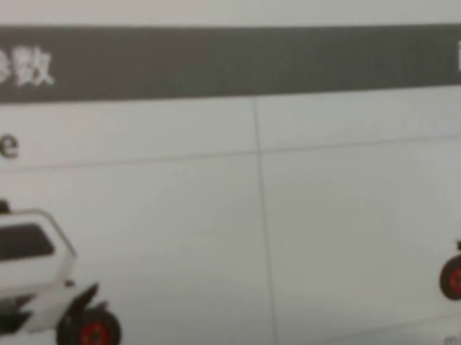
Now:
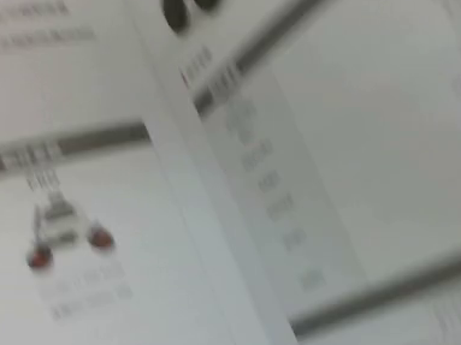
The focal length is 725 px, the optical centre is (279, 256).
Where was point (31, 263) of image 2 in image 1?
[445, 283]
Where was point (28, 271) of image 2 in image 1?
[439, 296]
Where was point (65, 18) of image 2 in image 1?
out of view
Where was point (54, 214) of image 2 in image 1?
out of view
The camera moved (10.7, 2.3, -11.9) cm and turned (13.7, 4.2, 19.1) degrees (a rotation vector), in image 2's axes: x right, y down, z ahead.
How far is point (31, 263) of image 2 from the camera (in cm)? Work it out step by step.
In image 1: (445, 283)
Lens distortion: small
Corrected for the turn = (445, 283) rotated by (-13.7, -4.2, -19.1) degrees = (423, 408)
Parallax in x = 423 − 31 = 392 px
Pixels from centre = 423 − 279 = 144 px
Depth = (focal length × move right − pixels from centre × move ahead) / parallax = (725 × 10.7 − 144 × (-11.9)) / 392 = (7757.5 − (-1713.6)) / 392 = 9471.1 / 392 = 24.2 cm
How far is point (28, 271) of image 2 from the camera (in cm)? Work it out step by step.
In image 1: (439, 296)
Lens distortion: small
Corrected for the turn = (439, 296) rotated by (-13.7, -4.2, -19.1) degrees = (423, 422)
Parallax in x = 423 − 28 = 395 px
Pixels from centre = 423 − 279 = 144 px
Depth = (focal length × move right − pixels from centre × move ahead) / parallax = (725 × 10.7 − 144 × (-11.9)) / 395 = (7757.5 − (-1713.6)) / 395 = 9471.1 / 395 = 24.0 cm
